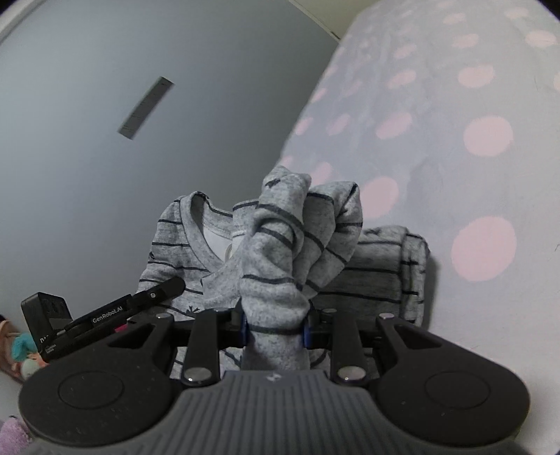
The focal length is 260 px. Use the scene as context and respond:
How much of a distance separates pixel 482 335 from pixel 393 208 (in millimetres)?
198

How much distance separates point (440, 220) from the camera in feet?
0.821

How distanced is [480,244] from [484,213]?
0.116 feet

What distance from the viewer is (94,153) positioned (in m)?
1.026

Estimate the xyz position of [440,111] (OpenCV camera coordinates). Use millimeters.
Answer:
(251, -187, 309)

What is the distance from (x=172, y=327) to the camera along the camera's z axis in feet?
0.273

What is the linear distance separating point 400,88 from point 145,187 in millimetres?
1170

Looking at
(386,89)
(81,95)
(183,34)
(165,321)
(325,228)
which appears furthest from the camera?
(183,34)

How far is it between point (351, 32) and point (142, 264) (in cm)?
145.2

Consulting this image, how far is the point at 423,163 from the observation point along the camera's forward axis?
30.3 centimetres

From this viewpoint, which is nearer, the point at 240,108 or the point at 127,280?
the point at 127,280

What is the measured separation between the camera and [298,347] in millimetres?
101

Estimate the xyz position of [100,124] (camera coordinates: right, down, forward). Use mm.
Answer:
(-879, -554, 1026)

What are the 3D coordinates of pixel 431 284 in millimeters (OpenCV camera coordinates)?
(157, 51, 228)

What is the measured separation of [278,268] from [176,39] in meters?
1.682

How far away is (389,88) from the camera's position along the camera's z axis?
443 mm

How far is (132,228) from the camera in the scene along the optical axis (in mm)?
1153

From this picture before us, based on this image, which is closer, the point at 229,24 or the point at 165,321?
the point at 165,321

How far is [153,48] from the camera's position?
1104mm

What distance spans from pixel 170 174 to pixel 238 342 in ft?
4.250

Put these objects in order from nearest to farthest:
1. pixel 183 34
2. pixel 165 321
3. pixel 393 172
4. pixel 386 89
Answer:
1. pixel 165 321
2. pixel 393 172
3. pixel 386 89
4. pixel 183 34

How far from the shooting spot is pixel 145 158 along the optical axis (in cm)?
116.3

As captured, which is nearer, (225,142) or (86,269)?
(86,269)
